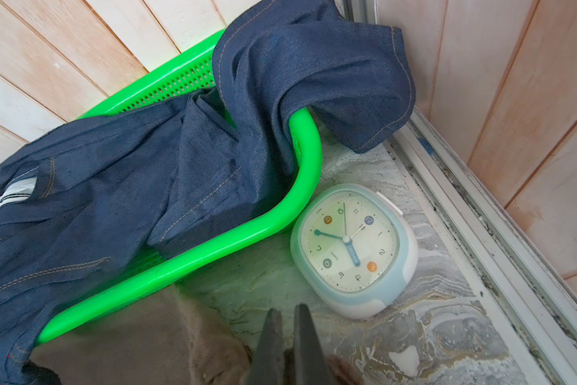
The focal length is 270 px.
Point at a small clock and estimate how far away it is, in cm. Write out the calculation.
Position in the image: (353, 238)
Opposite edges: (314, 289), (396, 207)
Size in pixels = √((396 − 314)² + (289 − 207)²) = 116 px
Actual size ≈ 9.6 cm
Depth = focal length × actual size ÷ size in pixels = 270 × 9.6 ÷ 116 = 22.3 cm
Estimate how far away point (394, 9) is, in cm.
30.7
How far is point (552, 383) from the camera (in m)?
0.194
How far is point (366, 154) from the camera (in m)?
0.299
